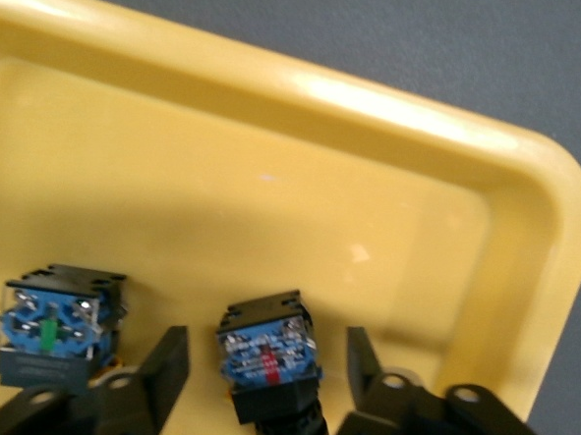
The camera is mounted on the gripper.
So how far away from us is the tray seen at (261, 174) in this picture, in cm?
About 16.0 centimetres.
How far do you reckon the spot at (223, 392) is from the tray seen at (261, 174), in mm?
It comes to 102 millimetres.
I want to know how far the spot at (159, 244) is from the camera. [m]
Estimated at 0.163 metres.
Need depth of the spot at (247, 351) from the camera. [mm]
About 141 millimetres.
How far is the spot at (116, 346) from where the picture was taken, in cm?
Looks like 16.0 centimetres.
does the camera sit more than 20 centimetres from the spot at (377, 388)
no
